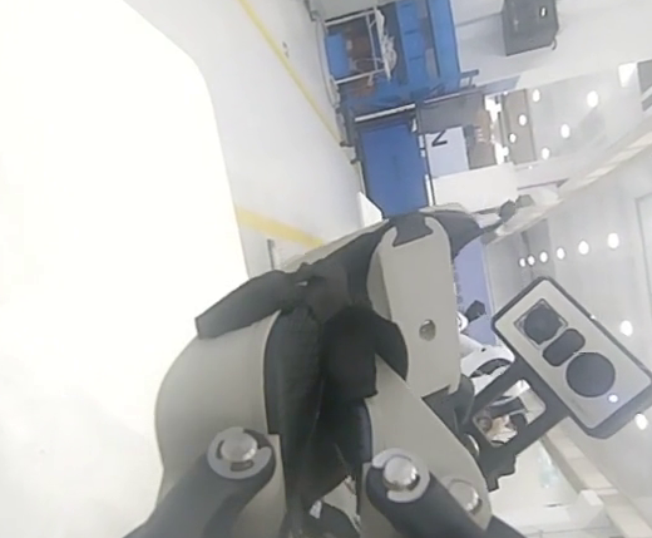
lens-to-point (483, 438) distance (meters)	0.25
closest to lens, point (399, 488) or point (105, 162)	point (399, 488)
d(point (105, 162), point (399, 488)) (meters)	0.45
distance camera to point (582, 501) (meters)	5.96
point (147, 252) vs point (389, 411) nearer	point (389, 411)
